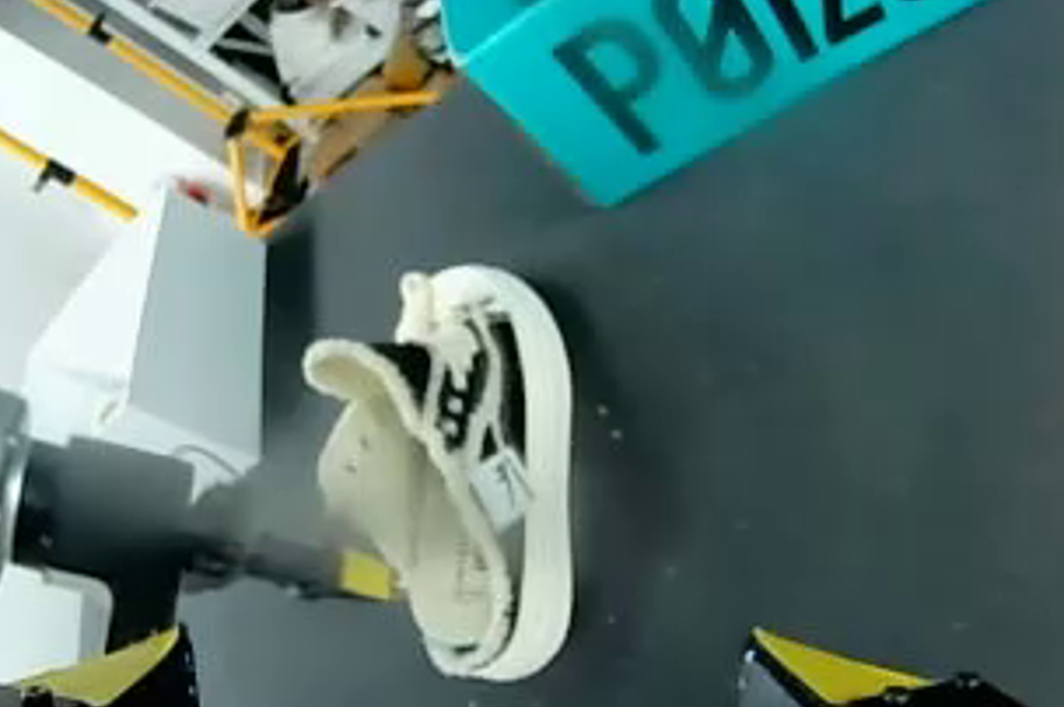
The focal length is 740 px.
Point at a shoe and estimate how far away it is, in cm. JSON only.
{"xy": [449, 442], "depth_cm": 36.3}
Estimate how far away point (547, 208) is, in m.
0.524
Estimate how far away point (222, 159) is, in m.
2.366
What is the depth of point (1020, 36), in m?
0.313
